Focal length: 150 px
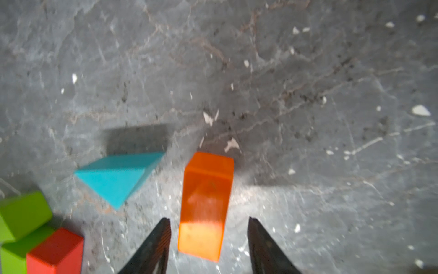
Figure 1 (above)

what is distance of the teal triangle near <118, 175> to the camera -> The camera is 10 centimeters from the teal triangle near <118, 175>.
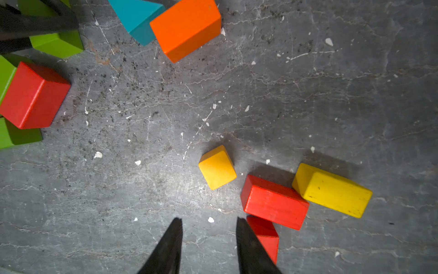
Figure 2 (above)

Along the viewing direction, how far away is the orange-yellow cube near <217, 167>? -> It's 15 centimeters away.
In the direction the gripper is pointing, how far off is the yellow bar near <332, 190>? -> Around 5 centimeters to go.
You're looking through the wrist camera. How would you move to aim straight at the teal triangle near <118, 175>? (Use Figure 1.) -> 6 centimeters to the left and 2 centimeters up to line up with the teal triangle near <118, 175>.
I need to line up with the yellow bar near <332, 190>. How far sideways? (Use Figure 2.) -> 12 centimeters to the right, roughly.
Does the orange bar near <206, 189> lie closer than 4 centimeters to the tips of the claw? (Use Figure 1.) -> yes
